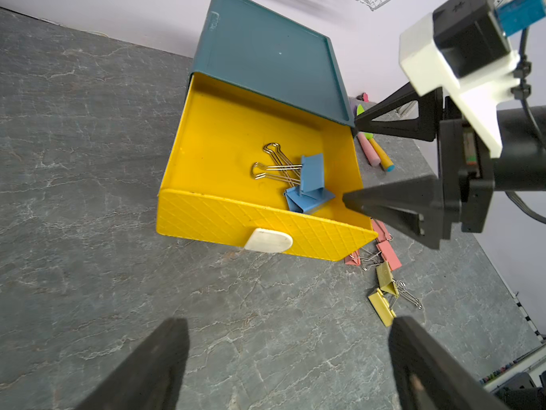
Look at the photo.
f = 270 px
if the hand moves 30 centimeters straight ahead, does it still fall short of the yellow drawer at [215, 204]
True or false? false
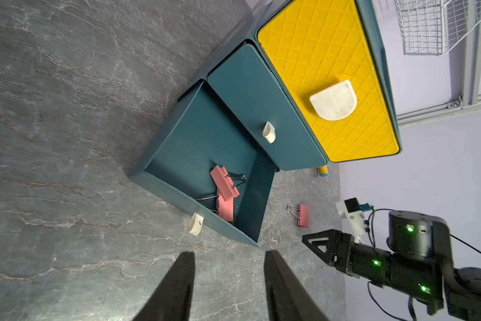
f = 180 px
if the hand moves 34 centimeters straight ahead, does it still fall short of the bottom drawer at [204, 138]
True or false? false
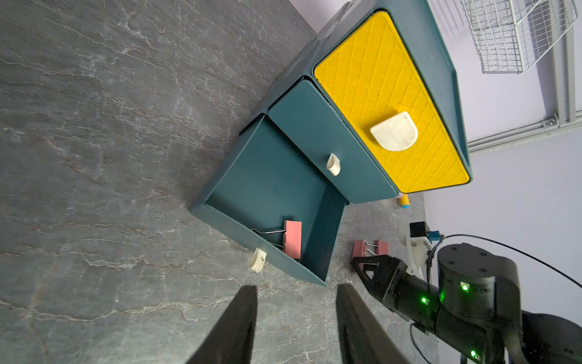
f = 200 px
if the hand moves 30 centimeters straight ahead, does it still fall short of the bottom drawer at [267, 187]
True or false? false
